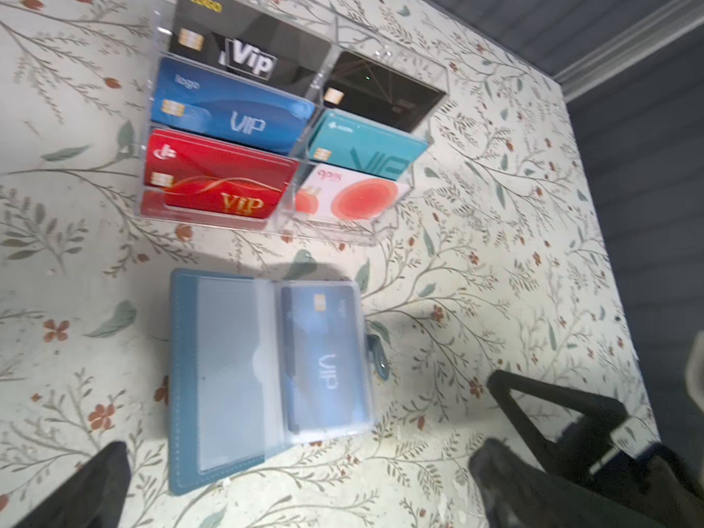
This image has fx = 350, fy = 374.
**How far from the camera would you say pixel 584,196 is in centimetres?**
63.0

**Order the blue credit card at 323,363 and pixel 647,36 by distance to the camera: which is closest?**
blue credit card at 323,363

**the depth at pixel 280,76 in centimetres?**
20.9

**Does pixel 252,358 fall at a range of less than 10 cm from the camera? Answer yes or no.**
No

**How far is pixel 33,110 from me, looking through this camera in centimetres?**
18.2

